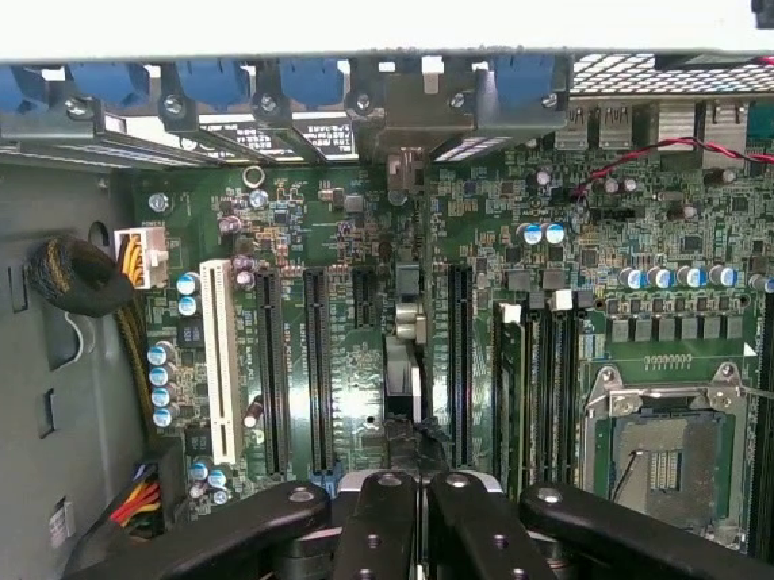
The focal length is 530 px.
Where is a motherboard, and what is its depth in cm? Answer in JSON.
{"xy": [568, 330], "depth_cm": 23.0}
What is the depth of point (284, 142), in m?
0.15
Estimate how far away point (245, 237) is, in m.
0.23
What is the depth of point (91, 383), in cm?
19.8
